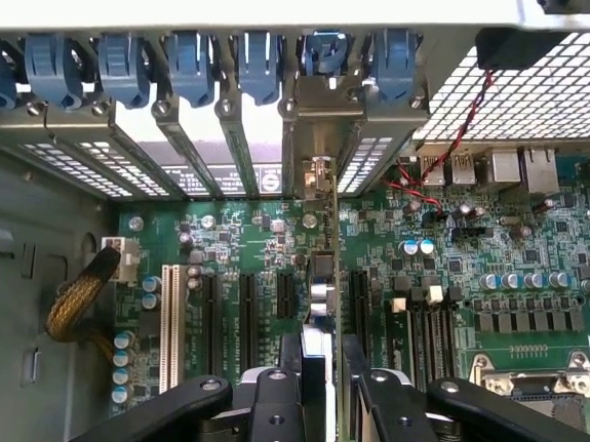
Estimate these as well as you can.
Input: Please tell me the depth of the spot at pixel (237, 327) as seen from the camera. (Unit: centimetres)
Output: 22.2
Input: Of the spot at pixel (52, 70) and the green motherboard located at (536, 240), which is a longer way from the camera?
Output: green motherboard located at (536, 240)
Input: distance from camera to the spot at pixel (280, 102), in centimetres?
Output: 13.1
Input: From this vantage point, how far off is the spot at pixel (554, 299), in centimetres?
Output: 23.1
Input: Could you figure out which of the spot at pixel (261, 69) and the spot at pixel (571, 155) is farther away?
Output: spot at pixel (571, 155)
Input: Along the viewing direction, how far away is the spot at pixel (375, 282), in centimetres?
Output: 22.9
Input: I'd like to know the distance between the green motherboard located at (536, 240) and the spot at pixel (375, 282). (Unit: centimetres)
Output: 9.9
